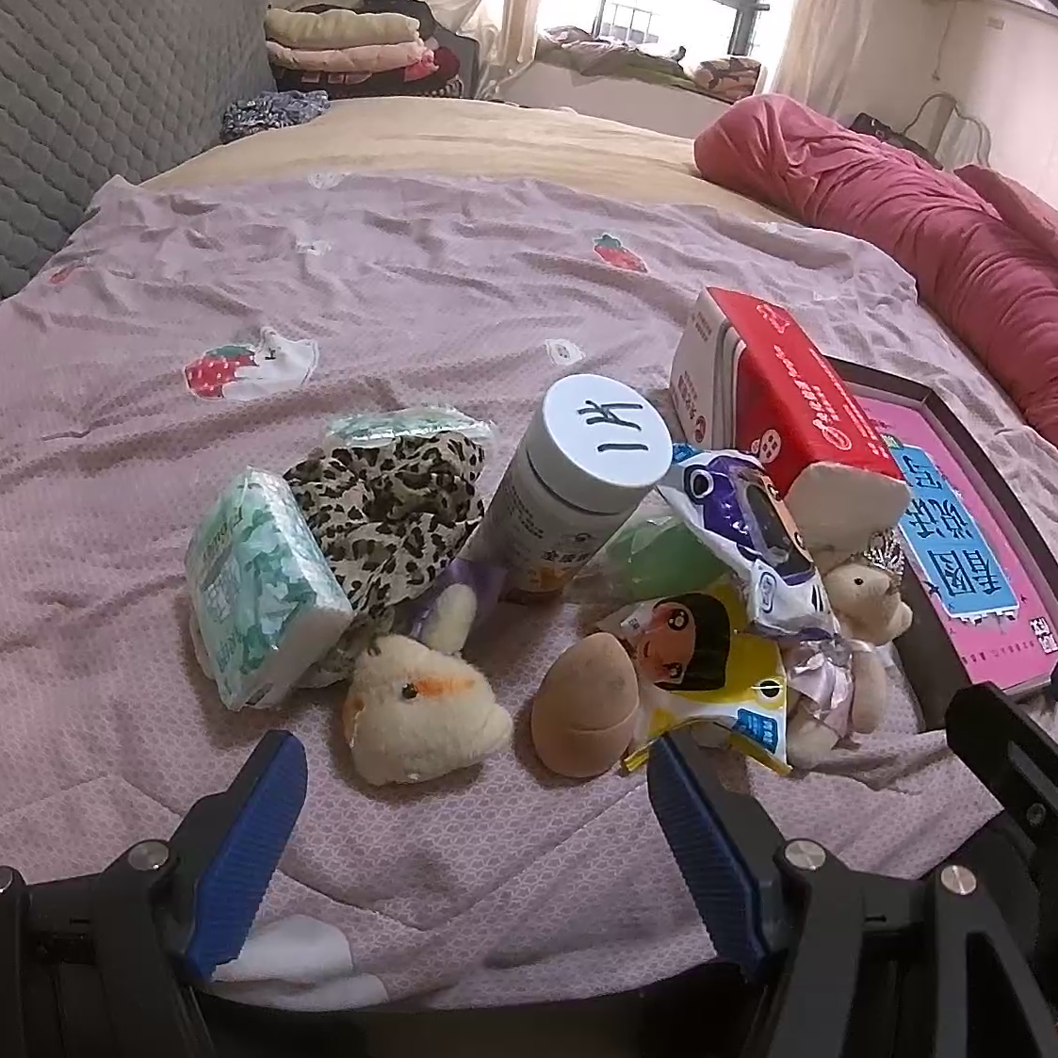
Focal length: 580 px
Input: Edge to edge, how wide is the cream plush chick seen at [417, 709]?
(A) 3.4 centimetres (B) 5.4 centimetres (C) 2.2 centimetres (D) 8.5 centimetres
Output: B
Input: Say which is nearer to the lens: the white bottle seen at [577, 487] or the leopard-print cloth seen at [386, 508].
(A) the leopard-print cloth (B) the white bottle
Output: B
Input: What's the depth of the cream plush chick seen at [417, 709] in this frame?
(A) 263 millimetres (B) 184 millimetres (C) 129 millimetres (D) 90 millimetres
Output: B
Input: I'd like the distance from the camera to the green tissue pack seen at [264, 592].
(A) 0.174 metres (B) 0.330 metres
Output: A
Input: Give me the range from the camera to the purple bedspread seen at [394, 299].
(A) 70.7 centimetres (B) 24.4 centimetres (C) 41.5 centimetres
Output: C
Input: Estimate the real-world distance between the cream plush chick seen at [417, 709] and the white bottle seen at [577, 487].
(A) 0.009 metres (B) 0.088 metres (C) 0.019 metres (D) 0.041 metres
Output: B
